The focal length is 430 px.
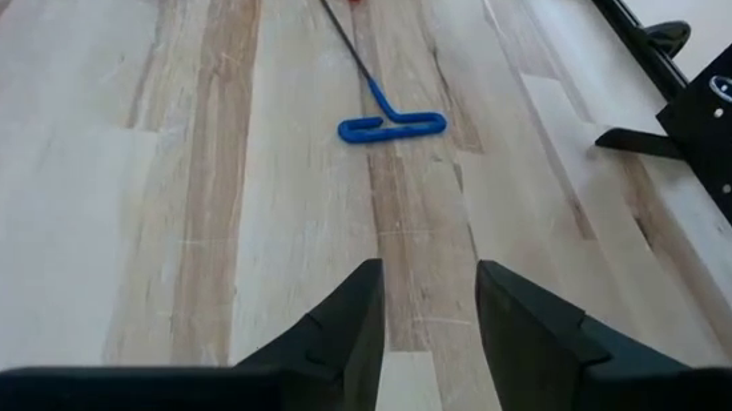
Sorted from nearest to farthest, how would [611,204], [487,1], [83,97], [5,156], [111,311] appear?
[111,311] → [5,156] → [83,97] → [611,204] → [487,1]

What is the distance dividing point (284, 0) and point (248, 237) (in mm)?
222

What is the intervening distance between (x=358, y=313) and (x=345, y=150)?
0.638ft

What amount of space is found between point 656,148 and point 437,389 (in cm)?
29.9

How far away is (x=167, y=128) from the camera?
235 millimetres

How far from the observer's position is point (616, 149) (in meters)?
0.346

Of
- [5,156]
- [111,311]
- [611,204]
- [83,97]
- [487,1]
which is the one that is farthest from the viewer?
[487,1]

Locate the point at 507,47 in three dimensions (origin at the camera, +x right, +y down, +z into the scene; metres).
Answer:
(0.136, -0.151, 0.401)

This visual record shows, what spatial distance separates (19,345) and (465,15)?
414 mm

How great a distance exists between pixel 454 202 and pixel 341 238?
0.258 ft

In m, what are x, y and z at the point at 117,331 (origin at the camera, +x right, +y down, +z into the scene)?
(-0.095, 0.049, 0.169)

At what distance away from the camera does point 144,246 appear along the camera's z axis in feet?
0.633

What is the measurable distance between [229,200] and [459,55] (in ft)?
0.808

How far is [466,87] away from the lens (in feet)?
1.115

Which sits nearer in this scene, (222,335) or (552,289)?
(222,335)

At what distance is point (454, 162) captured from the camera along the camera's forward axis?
28.1 centimetres

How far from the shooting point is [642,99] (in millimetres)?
416

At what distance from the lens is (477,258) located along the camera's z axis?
0.237 m

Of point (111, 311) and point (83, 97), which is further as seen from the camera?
point (83, 97)

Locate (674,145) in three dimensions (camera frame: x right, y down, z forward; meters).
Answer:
(0.262, -0.051, 0.345)

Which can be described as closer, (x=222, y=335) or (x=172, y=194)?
(x=222, y=335)

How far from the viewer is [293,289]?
0.652ft

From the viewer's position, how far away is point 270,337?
18.3 centimetres
